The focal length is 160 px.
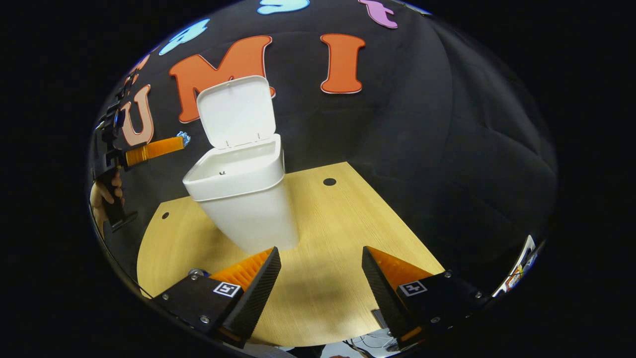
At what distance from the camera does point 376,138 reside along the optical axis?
638mm

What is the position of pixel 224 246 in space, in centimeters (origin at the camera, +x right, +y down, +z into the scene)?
(-27.8, 21.3, 37.5)

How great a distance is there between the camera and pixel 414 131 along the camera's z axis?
0.516 m

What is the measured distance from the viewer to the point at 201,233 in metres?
0.409

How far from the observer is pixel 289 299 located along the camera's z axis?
10.03 inches

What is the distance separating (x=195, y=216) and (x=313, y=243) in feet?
1.587

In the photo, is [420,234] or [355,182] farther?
[420,234]

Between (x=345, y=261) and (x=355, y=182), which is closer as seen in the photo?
(x=345, y=261)

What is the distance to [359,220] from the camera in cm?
44.8

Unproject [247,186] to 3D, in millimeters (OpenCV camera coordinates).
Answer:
(-115, 6, 239)

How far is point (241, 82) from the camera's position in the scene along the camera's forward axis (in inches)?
10.46

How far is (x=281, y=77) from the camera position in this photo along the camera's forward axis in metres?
0.371

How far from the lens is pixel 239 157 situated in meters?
0.380

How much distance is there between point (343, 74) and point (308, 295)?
0.703 metres

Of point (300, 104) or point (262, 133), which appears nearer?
point (262, 133)

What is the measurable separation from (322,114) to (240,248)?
55.1cm

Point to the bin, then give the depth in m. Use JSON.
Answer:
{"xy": [248, 209], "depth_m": 0.269}

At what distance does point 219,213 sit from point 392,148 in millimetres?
676
